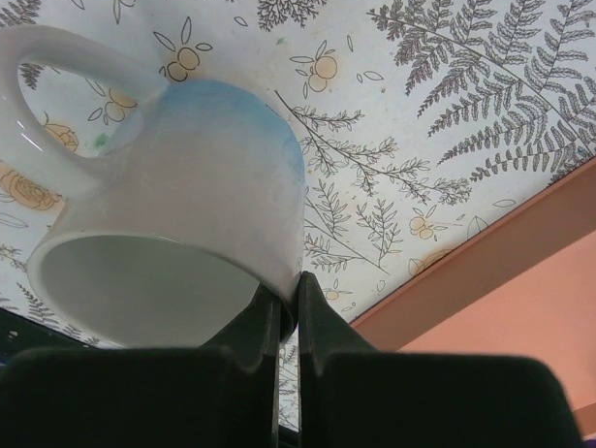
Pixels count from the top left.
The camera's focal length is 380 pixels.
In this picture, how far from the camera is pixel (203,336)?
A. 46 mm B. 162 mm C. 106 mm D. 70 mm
B
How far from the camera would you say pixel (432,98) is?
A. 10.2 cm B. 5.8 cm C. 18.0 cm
C
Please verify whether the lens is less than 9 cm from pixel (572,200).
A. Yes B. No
B
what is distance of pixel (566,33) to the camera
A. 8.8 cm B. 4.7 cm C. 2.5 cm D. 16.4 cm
D
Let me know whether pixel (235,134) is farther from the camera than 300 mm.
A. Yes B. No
B
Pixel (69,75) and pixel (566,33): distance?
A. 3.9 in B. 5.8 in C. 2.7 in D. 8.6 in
D
